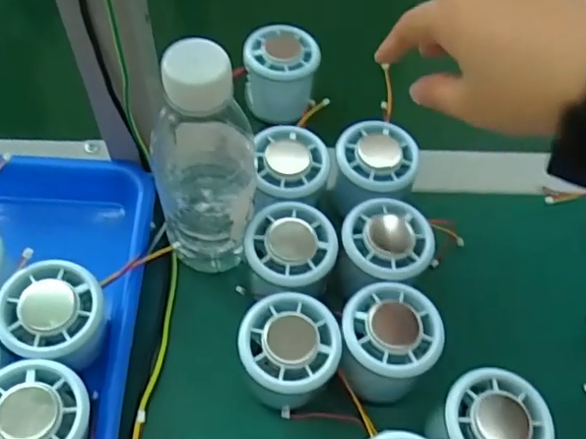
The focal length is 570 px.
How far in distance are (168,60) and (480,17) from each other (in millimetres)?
139

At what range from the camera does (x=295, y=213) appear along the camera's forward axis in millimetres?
366

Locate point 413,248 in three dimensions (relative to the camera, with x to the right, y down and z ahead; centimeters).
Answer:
(7.5, 1.8, 35.6)

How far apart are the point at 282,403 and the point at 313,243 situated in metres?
0.10

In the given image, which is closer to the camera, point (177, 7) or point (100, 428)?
point (100, 428)

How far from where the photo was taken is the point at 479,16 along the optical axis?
0.24 m

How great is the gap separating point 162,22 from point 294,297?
1.750ft

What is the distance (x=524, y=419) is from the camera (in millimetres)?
309

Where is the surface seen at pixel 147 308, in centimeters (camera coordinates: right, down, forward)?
(-9.8, 6.0, 38.3)

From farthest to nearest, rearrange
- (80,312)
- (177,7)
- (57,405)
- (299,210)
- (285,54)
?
(177,7) → (285,54) → (299,210) → (80,312) → (57,405)

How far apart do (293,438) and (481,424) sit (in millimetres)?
128

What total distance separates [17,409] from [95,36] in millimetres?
199

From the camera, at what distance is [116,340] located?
13.60 inches

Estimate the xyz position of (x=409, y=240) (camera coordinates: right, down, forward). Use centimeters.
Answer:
(7.3, 1.3, 35.6)

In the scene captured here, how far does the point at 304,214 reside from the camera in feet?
1.20

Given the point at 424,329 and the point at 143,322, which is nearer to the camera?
the point at 424,329

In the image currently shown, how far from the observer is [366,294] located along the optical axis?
1.108 feet

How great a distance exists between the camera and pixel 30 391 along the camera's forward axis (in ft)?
0.97

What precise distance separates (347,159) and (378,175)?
24 mm

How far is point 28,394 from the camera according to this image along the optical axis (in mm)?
294

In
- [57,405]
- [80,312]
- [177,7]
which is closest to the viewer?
[57,405]

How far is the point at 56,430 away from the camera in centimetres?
28.9

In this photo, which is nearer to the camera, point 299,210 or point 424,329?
point 424,329
